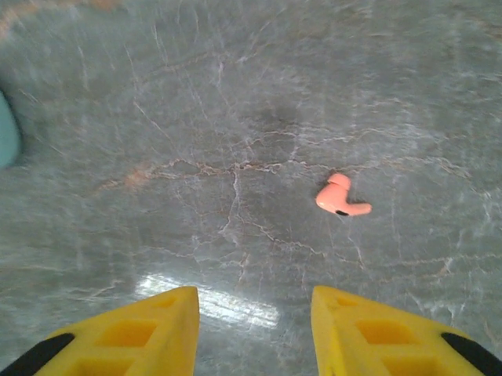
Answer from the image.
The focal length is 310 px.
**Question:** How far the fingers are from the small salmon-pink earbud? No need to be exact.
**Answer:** 9 centimeters.

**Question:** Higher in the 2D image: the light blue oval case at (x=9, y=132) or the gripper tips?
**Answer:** The light blue oval case at (x=9, y=132).

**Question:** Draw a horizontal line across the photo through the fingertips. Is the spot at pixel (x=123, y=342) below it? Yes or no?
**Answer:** Yes.

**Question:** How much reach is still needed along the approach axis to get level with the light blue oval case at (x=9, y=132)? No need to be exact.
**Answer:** 10 centimeters.

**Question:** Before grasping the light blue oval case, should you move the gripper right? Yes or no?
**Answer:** No.

